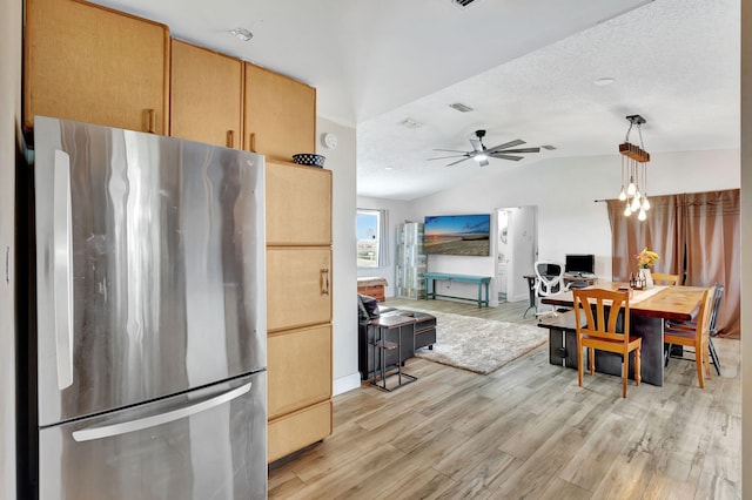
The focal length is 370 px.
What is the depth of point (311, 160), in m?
2.37
